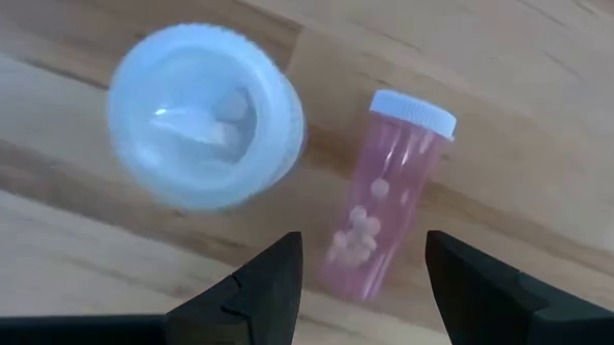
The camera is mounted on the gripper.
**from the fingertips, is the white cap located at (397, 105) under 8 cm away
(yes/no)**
Yes.

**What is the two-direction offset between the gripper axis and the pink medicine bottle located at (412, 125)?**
Right 1.6 cm and up 3.4 cm.

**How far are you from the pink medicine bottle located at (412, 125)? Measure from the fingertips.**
4.5 cm.

